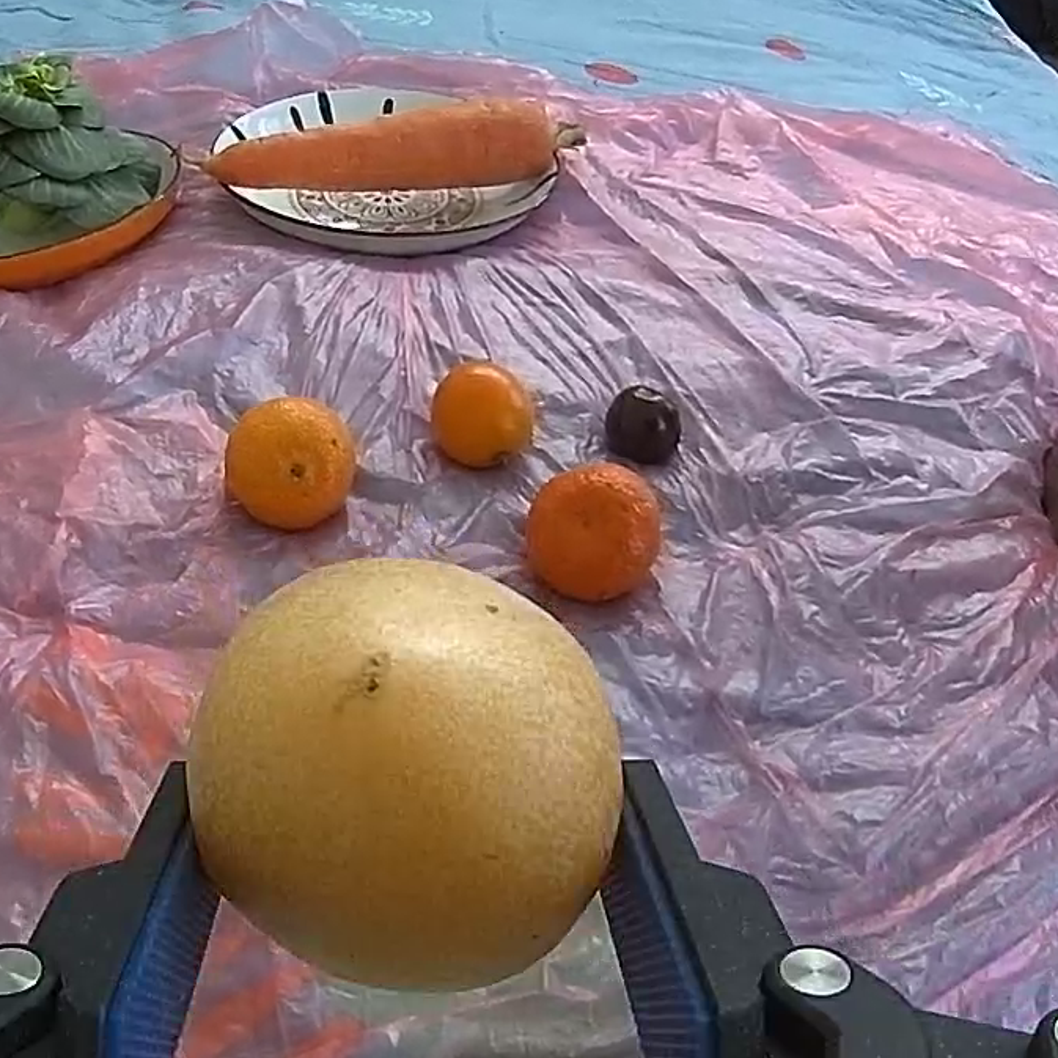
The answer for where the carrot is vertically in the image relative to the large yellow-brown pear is up.
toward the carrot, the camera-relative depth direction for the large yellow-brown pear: farther
